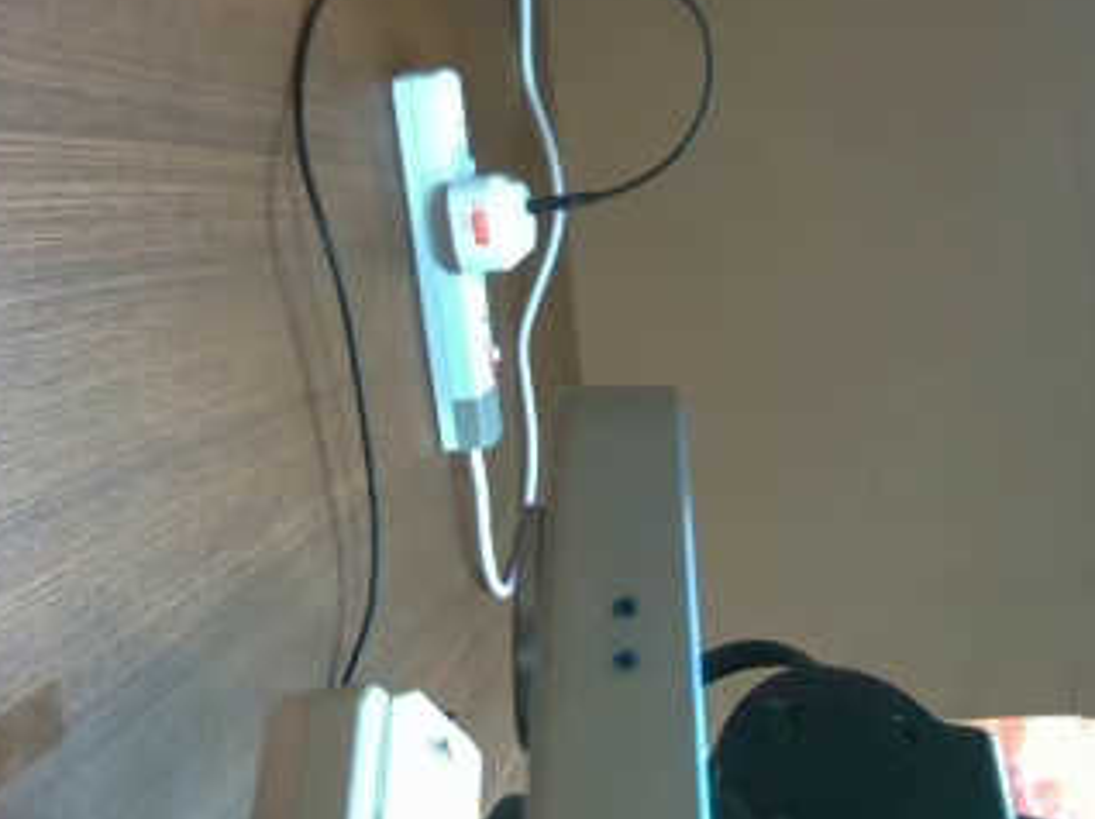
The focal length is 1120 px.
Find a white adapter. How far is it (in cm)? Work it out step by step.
Position in the image: (470, 225)
Edges: (450, 71), (500, 436)
Apparent span = √((500 − 450)² + (436 − 71)²) = 368 px
Real span ≈ 19.9 cm
Depth = focal length × real span / apparent span = 1120 × 19.9 / 368 = 60.6 cm
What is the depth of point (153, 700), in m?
0.333
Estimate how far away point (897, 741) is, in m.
0.241
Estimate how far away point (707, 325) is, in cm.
97.9
